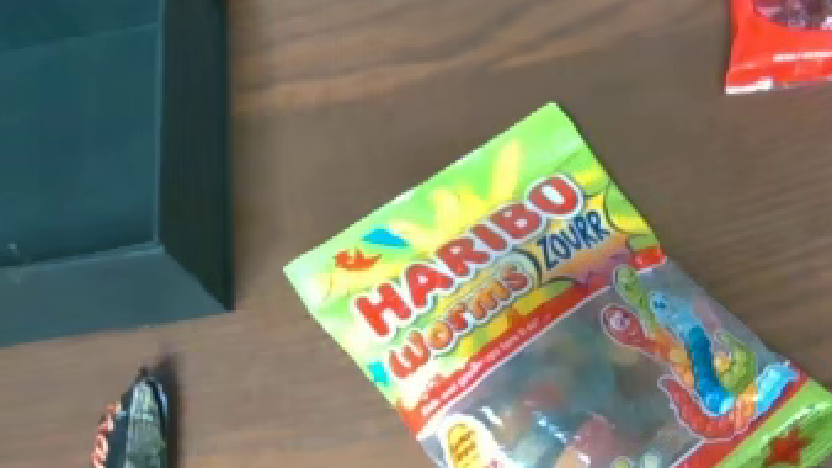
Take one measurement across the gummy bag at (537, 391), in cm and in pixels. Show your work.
Actual size ≈ 12.8 cm
Endpoints: (437, 462), (693, 282)
Apparent size = √((693 - 437)² + (462 - 282)²) = 313 px
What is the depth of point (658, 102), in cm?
37.7
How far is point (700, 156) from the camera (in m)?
0.36
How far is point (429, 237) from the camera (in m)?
0.34
